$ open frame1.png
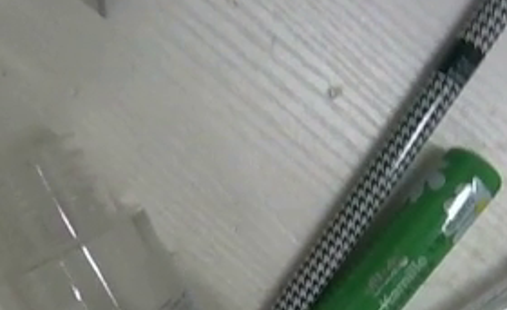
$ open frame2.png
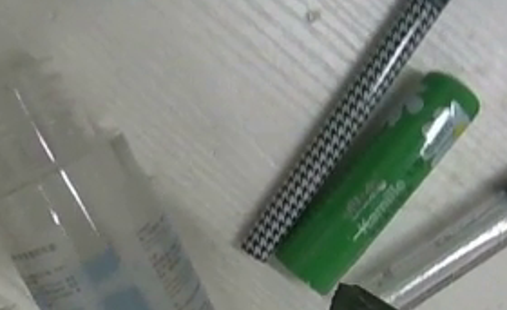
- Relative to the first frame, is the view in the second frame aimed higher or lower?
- Lower.
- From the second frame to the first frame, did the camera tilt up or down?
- Up.
